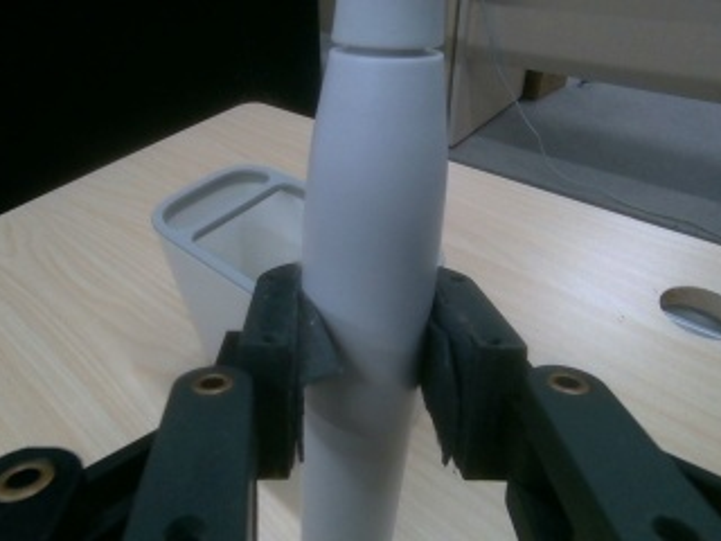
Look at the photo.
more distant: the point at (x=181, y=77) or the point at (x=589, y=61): the point at (x=589, y=61)
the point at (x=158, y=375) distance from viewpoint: 309 mm
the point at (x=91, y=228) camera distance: 435 mm
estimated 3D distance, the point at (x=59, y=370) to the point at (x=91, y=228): 171 mm
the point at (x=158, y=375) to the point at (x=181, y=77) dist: 934 mm
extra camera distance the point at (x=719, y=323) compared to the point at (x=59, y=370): 54 mm
